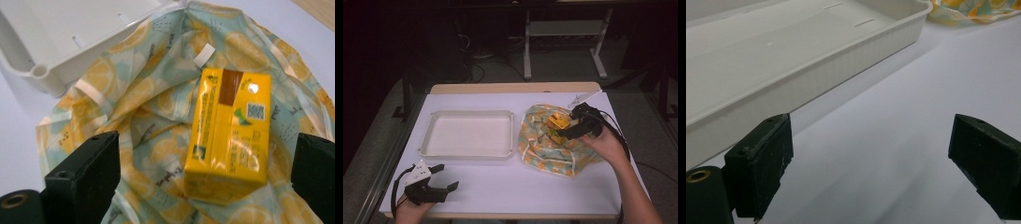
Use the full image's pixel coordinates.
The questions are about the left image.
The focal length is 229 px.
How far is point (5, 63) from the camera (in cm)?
21.3
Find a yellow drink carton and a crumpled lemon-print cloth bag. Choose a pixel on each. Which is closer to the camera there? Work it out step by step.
Yellow drink carton: pixel (229, 138), depth ≈ 11.6 cm
Crumpled lemon-print cloth bag: pixel (155, 105), depth ≈ 22.0 cm
Compare the depths: 11.6 < 22.0
Answer: yellow drink carton
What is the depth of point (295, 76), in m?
0.228
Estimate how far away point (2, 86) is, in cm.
24.9
